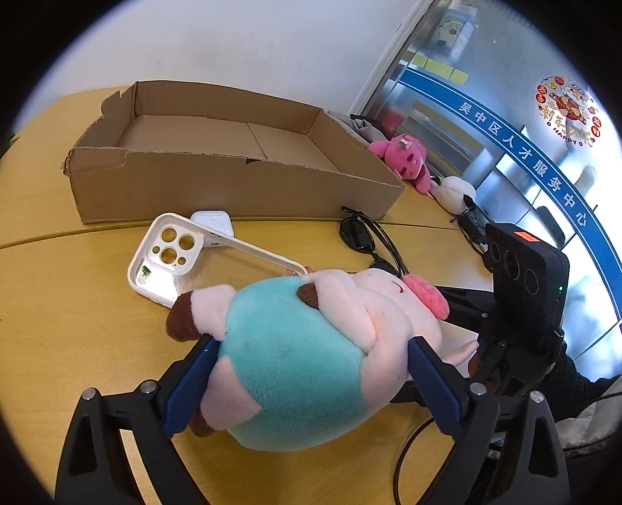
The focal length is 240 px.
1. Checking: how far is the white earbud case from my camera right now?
Roughly 208mm.
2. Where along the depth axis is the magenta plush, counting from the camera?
It's 611mm away.
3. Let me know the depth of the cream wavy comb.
The camera can't see the cream wavy comb from here.
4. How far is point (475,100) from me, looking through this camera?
Somewhere near 600mm.
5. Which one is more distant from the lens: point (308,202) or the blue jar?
I don't see a blue jar.
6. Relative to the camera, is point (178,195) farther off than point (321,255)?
No
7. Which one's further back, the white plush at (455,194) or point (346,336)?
The white plush at (455,194) is the farther one.
